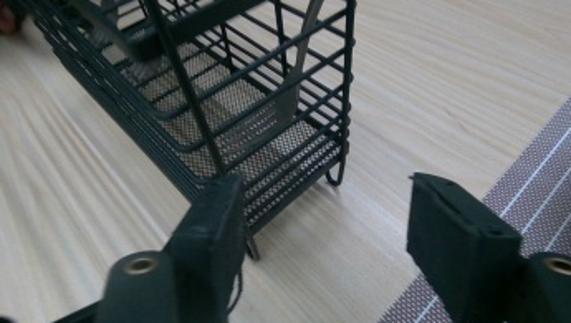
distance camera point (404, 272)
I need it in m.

The camera is 0.175 metres from point (404, 272).

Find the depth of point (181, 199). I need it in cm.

21.4 centimetres.

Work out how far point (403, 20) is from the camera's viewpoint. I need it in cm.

Roughly 30.6 centimetres from the viewpoint.

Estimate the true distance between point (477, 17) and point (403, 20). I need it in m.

Estimated: 0.062 metres.

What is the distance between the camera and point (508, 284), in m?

Close to 0.068 metres.

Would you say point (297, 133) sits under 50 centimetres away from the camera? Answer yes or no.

Yes.

